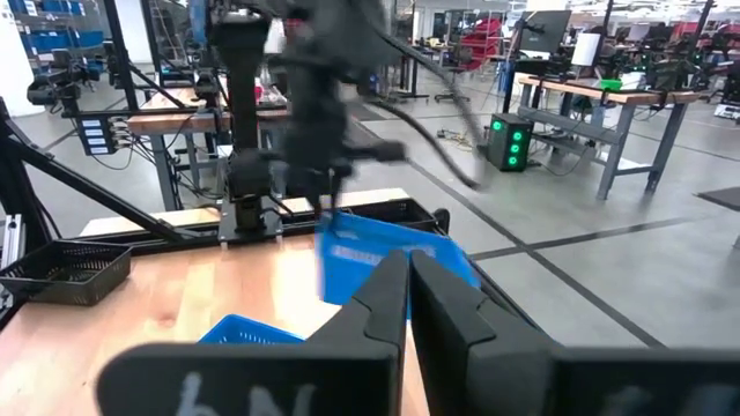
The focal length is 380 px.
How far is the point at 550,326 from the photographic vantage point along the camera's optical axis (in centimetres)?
176.4

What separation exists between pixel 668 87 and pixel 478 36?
3.114 m

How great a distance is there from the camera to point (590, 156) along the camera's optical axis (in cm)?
352.6

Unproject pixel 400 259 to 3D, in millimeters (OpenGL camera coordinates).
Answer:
(8, -14, -97)

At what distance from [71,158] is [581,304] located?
4.180 meters

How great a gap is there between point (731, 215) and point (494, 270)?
2.340m

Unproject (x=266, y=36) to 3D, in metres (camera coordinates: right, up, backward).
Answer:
(-0.169, 0.278, -0.610)

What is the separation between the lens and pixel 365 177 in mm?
3522

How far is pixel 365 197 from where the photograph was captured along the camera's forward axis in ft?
3.144

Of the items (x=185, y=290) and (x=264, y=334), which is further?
(x=185, y=290)

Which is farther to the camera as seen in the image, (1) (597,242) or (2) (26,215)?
(1) (597,242)

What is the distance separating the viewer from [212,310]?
57.5cm

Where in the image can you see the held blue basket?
(353, 275)

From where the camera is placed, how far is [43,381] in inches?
17.72

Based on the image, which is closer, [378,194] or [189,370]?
[189,370]

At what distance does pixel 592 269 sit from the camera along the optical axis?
2207 mm

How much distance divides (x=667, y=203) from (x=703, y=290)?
4.439ft

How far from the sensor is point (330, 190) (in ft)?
1.345
